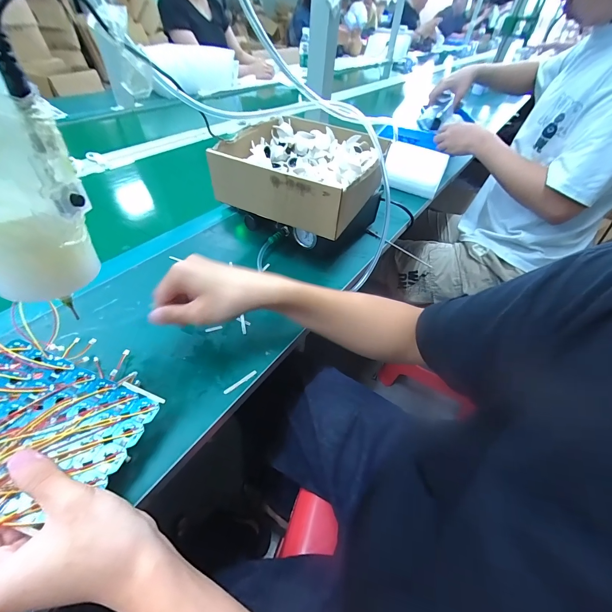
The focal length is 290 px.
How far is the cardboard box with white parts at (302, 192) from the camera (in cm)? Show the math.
Edges: (207, 148), (367, 202)
Real span ≈ 24.9 cm
Apparent span = √((367 − 207)² + (202 − 148)²) = 169 px
Depth = focal length × real span ÷ apparent span = 290 × 24.9 ÷ 169 = 42.7 cm
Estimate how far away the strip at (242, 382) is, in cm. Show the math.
Edges: (223, 393), (257, 371)
Real span ≈ 4.2 cm
Apparent span = √((257 − 223)² + (393 − 371)²) = 40 px
Depth = focal length × real span ÷ apparent span = 290 × 4.2 ÷ 40 = 30.4 cm
